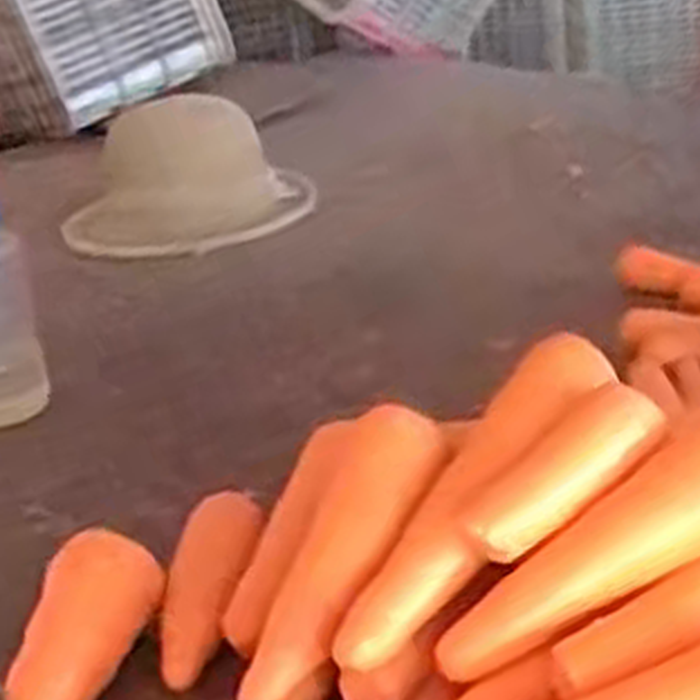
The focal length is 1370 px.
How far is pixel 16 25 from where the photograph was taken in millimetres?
1866

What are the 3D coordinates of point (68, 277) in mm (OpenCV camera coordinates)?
(-273, -71, 1374)

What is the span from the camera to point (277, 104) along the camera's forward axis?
6.396ft

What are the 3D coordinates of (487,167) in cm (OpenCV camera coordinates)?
(16.2, -21.4, 159.6)

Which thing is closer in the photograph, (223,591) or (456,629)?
(456,629)

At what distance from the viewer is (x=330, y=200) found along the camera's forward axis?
59.49 inches

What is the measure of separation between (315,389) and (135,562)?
1.215ft

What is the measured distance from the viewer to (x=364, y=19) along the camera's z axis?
2025 mm

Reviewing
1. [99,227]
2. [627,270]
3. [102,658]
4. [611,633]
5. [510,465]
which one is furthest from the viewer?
[99,227]

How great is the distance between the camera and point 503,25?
218.5 cm

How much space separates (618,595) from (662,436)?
0.08 meters

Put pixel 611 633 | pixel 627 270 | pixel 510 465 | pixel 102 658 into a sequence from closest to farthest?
1. pixel 611 633
2. pixel 510 465
3. pixel 102 658
4. pixel 627 270

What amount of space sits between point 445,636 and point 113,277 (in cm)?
79.2

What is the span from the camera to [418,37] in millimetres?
2125

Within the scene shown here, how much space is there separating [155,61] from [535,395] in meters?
1.36

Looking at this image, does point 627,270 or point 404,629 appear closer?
point 404,629

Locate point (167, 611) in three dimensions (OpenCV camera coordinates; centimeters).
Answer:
(-9.6, 13.8, 73.7)

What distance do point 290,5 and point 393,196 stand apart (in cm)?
79.8

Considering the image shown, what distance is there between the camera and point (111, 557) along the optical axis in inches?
29.22

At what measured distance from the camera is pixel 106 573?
739 millimetres

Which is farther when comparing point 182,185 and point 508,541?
point 182,185

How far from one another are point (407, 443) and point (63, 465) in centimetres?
40.5

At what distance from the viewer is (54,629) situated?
2.381 ft
